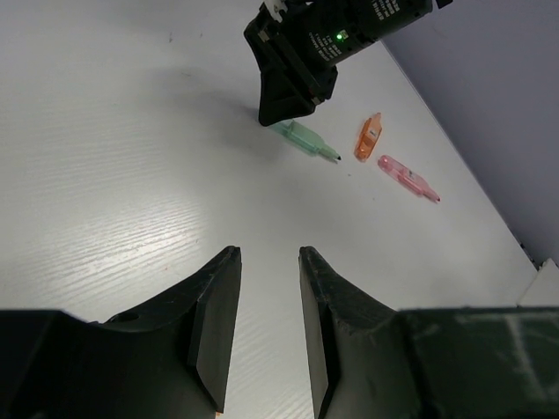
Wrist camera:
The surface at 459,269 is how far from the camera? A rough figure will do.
47 centimeters

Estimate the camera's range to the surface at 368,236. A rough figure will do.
41 centimeters

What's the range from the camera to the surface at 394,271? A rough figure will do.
41 centimeters

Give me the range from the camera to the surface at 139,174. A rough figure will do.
30 centimeters

